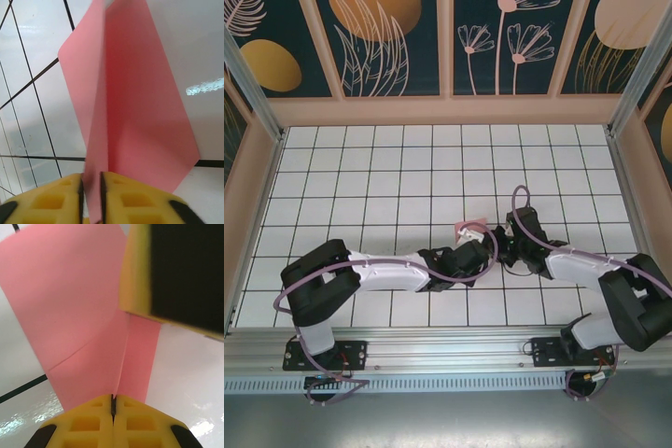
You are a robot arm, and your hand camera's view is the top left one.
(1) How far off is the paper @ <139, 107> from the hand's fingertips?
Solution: Approx. 2.2 inches.
